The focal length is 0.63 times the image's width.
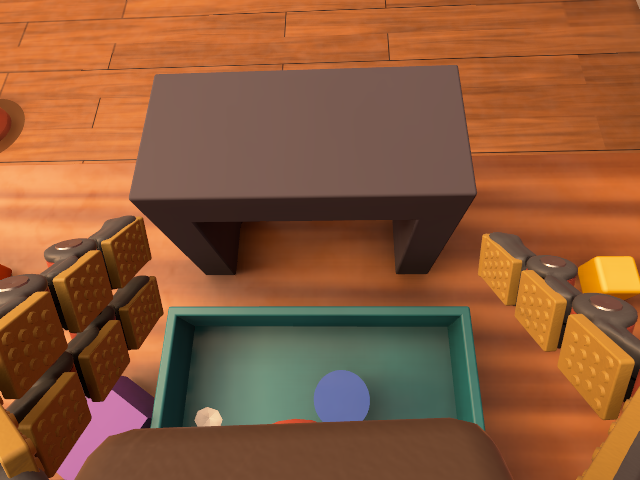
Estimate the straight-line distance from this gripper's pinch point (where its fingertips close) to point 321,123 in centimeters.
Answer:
12.7

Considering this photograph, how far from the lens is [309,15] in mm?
1678

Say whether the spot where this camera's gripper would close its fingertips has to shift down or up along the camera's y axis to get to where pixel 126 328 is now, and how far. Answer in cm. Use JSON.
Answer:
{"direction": "down", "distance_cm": 2.4}

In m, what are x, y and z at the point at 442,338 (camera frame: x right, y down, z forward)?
(0.104, 0.084, 0.350)

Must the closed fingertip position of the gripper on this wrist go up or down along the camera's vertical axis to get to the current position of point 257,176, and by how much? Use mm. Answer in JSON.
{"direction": "up", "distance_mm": 47}

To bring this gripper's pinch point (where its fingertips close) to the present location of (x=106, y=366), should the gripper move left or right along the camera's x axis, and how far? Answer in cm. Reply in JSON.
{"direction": "left", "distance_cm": 6.6}

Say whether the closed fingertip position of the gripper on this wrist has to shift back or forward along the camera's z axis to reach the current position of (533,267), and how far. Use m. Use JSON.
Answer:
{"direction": "back", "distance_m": 0.034}

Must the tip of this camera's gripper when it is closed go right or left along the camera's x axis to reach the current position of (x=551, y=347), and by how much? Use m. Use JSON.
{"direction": "right", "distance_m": 0.070}

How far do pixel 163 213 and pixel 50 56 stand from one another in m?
1.860

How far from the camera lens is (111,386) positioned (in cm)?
13.4

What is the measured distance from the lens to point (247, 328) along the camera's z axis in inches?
14.23

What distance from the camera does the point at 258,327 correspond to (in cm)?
36.1

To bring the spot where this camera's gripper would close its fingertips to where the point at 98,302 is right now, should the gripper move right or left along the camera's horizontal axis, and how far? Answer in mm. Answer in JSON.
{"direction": "left", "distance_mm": 67}

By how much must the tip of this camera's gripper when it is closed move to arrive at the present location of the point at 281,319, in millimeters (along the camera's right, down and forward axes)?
(-30, 56, 164)

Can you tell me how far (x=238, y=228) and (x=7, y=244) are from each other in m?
0.239

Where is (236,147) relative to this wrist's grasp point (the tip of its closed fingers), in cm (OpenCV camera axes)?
(-5.1, -6.7, 9.2)

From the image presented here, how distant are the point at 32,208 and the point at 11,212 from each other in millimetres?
22

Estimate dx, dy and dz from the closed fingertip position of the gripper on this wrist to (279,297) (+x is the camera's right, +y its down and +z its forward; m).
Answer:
(-0.036, 0.045, 0.213)

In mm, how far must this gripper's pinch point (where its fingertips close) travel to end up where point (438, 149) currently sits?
129

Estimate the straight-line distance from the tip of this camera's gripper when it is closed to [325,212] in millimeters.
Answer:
98
